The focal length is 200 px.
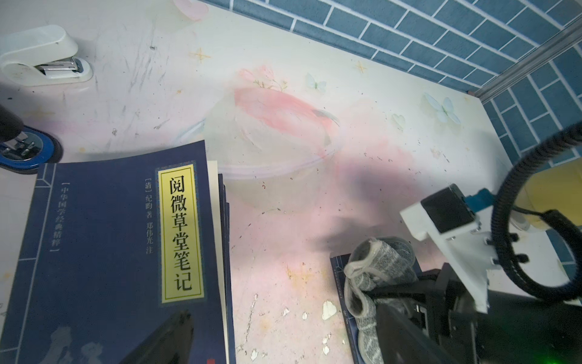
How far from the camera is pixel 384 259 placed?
8.04 inches

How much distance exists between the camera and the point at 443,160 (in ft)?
1.397

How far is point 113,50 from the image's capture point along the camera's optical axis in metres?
0.254

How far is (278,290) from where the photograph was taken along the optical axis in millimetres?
225

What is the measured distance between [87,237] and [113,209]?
24 millimetres

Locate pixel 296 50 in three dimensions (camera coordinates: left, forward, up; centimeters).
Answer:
(-2.1, 37.8, 24.9)

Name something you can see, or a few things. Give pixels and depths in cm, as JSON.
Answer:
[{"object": "grey cloth", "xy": [378, 267], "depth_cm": 20.7}]

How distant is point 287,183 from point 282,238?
0.070 meters

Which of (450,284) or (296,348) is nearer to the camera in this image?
(450,284)

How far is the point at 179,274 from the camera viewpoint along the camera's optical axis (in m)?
0.146

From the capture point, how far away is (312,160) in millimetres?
303

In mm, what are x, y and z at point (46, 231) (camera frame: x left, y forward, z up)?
(170, 145, -25)

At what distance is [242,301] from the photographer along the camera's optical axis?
8.27 inches

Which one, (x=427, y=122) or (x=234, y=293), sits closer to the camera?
(x=234, y=293)

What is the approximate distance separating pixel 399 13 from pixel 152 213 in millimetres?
553

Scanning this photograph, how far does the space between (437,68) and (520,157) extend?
32.9 centimetres

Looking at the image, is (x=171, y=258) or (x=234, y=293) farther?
(x=234, y=293)

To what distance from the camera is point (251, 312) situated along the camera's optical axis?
8.24 inches
